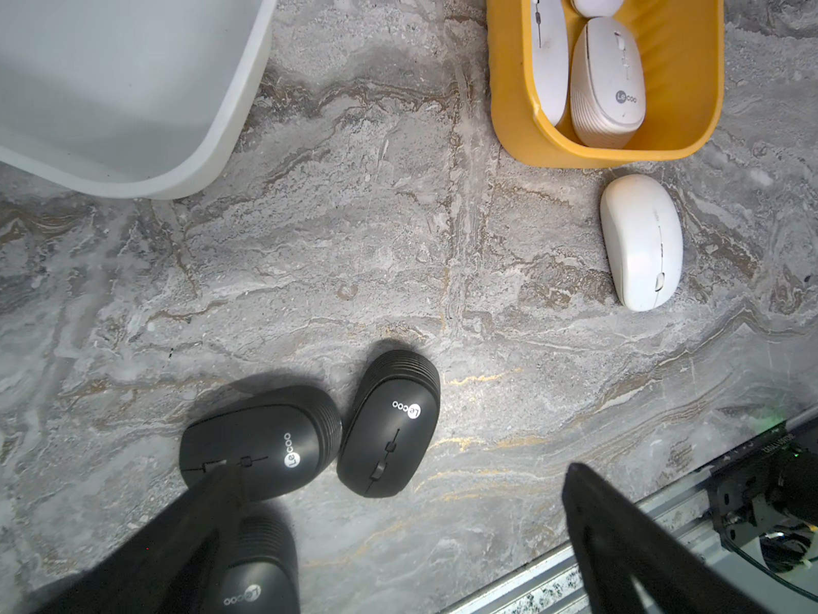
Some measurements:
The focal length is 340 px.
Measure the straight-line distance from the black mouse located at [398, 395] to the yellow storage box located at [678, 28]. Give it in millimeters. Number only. 329
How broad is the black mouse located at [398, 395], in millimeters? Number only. 56
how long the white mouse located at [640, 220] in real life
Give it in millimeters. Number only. 106
